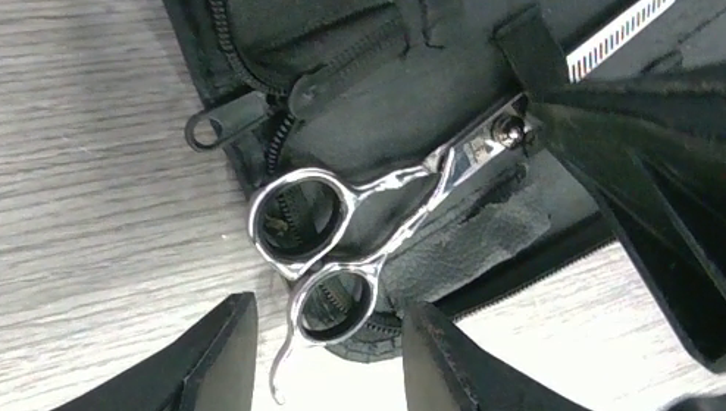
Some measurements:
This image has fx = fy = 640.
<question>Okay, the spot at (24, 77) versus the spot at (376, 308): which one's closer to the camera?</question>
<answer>The spot at (24, 77)</answer>
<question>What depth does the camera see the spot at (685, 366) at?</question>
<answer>30.7 centimetres</answer>
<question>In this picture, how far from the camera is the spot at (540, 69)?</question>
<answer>17.7 centimetres</answer>
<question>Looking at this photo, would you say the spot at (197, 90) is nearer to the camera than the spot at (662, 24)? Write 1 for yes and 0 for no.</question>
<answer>1</answer>
